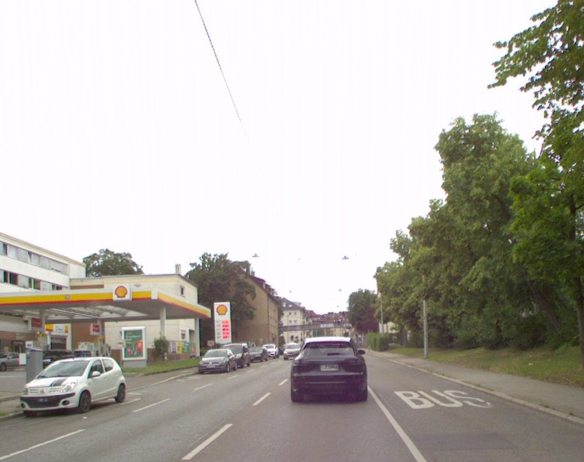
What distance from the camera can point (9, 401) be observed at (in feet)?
55.5

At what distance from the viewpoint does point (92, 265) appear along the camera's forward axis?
76505 mm

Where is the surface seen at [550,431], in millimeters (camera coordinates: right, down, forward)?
(4269, 3202, 8000)

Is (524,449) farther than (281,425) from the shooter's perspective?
No

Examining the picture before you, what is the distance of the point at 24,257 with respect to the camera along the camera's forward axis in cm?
5673

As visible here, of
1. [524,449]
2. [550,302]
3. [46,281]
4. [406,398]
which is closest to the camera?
[524,449]

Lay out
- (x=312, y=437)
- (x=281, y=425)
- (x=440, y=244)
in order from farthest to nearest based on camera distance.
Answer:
1. (x=440, y=244)
2. (x=281, y=425)
3. (x=312, y=437)

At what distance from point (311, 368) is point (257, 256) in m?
24.2

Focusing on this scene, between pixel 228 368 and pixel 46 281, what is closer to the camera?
pixel 228 368

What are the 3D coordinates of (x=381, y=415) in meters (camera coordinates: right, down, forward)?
(1.84, 3.68, 10.24)

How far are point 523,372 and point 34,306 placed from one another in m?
35.7

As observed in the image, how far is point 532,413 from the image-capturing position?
9.83 m

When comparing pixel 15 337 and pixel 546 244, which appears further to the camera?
pixel 15 337

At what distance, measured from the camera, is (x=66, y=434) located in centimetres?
993

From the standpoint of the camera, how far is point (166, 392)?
727 inches

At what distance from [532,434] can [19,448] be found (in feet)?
27.8

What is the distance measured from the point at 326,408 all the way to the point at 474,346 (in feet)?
86.9

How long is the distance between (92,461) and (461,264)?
23.2 m

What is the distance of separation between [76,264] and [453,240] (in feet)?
171

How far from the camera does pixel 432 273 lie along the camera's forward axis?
30.0 metres

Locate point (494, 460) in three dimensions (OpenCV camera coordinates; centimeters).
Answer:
(254, 279, 605)

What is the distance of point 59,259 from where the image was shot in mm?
63451

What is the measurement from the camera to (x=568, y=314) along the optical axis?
20.8 metres
